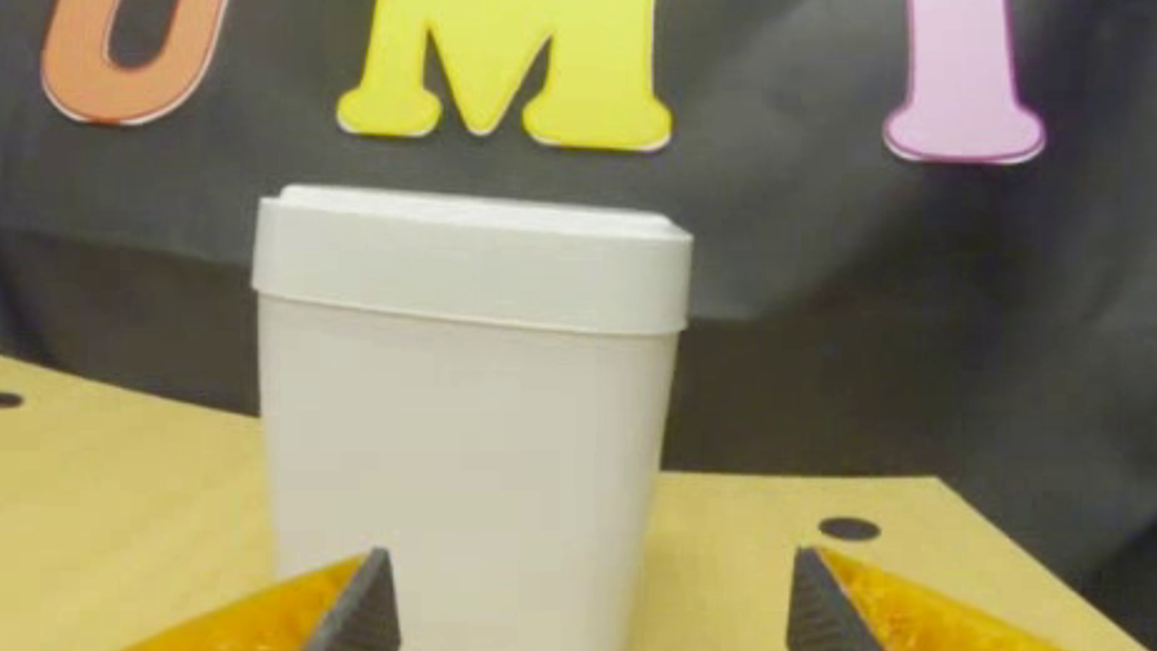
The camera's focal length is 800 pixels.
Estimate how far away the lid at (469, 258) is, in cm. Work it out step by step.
True span ≈ 19.4 cm
Opposite edges: (257, 240), (686, 278)
Span in pixels = √((686 − 257)² + (278 − 240)²) = 431 px
Distance = focal length × true span / span in pixels = 800 × 19.4 / 431 = 36.0 cm
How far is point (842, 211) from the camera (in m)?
0.75
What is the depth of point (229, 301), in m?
0.81
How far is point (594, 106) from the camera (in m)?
0.79
